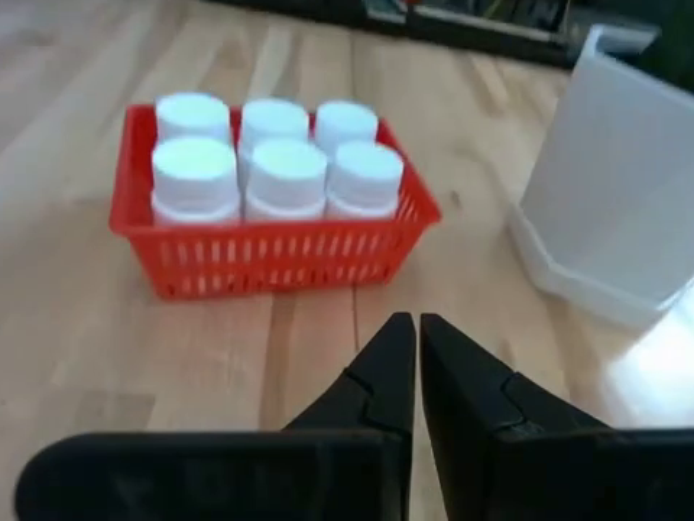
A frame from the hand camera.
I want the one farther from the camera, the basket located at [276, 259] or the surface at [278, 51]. surface at [278, 51]
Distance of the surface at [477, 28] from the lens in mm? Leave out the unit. 639
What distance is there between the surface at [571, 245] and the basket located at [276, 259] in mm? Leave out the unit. 173
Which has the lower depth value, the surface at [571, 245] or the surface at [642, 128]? surface at [642, 128]
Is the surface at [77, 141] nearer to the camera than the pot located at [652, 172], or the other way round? pot located at [652, 172]
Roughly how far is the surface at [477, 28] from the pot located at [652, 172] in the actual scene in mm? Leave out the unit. 506
